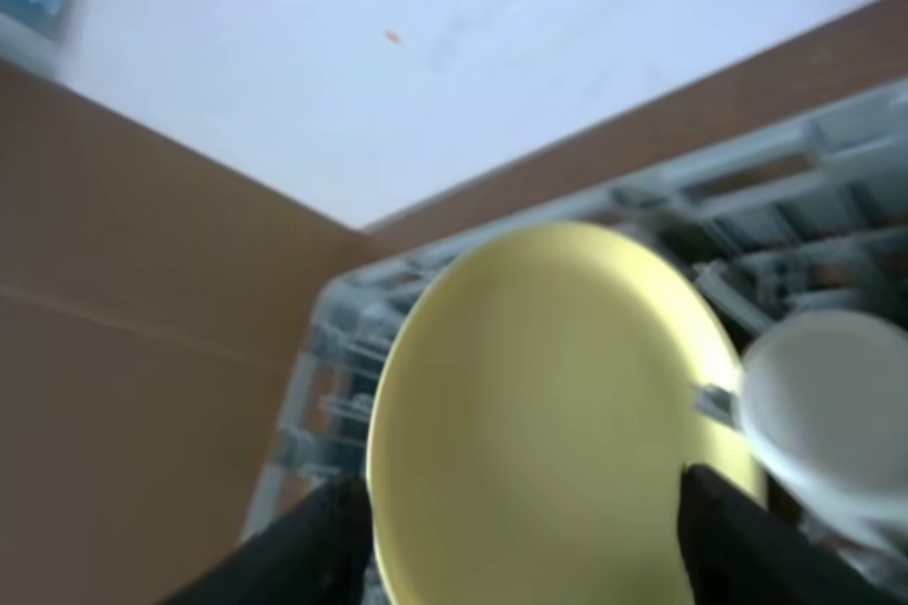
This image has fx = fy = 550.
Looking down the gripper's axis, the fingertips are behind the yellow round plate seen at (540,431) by 10.8cm.
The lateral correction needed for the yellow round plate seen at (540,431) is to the right.
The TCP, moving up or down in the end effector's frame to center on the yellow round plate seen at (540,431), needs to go 7.3cm down.
